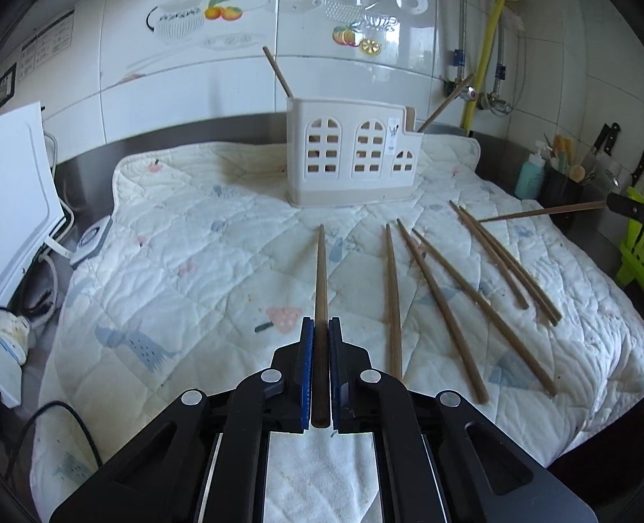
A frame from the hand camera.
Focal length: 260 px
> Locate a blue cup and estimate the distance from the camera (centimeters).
I don't see a blue cup.
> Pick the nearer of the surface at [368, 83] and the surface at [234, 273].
I'd say the surface at [234, 273].
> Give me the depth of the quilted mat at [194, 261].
23.5 centimeters from the camera.
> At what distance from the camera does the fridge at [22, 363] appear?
I'd need a view that shows the fridge, and this one doesn't.
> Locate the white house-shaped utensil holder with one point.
[354, 161]
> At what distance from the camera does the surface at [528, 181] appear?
Estimated at 45.3 centimeters.
